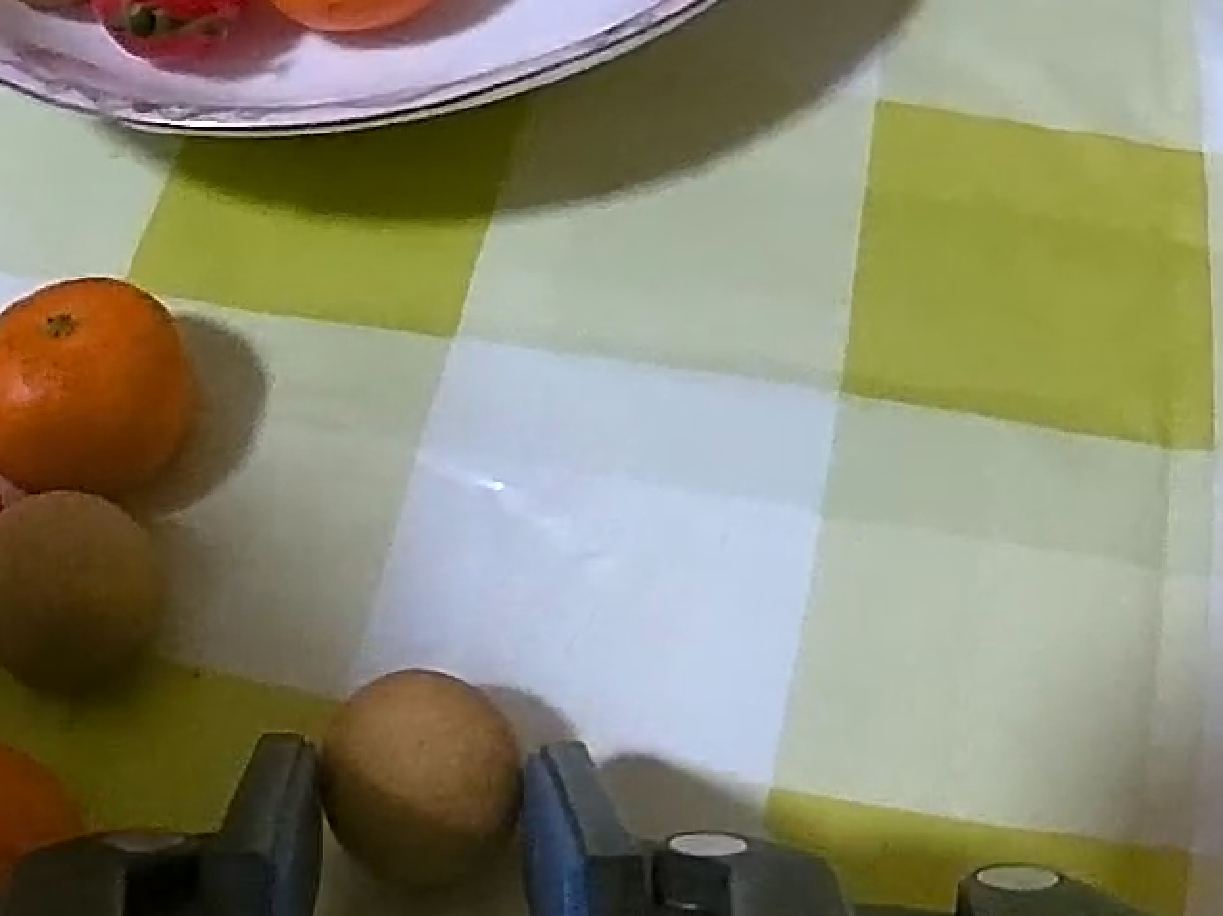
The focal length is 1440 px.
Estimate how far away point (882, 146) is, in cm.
21.9
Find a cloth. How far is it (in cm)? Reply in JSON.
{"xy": [1218, 369], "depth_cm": 18.9}
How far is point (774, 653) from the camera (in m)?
0.18
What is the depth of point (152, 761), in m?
0.19
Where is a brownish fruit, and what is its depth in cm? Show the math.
Pixel: (417, 759)
Edge pixels: (420, 671), (420, 886)
Size in pixels = 886 - 671 = 215 px
Physical size ~ 2.4 cm
Depth = focal length * physical size / size in pixels = 1440 * 2.4 / 215 = 16.1 cm
